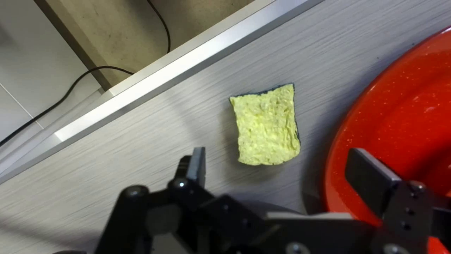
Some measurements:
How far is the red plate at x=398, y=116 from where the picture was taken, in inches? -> About 8.5 inches from the camera.
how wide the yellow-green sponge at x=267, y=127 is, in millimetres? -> My estimate is 48 millimetres.
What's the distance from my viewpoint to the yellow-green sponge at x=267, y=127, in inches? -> I'd estimate 8.5 inches.
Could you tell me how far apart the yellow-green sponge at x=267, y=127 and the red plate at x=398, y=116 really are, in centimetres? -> Best guess: 10.9 centimetres.
